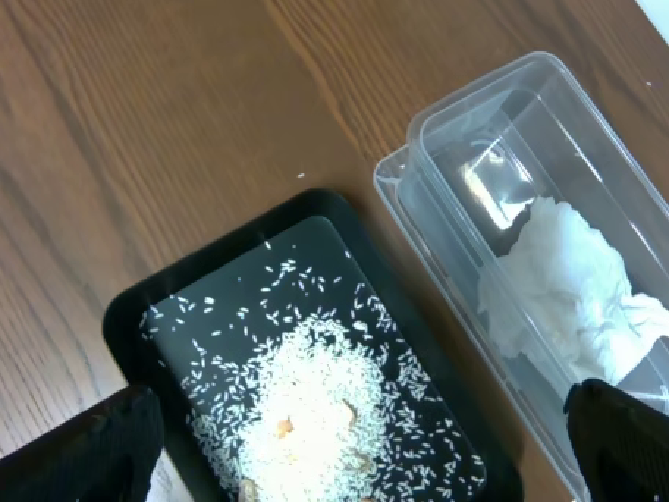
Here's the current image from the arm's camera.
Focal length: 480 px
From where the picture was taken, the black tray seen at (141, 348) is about 0.346 metres away.
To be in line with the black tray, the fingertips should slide 0.160 metres left.
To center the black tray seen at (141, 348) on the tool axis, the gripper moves 0.160 metres left and 0.152 metres down.
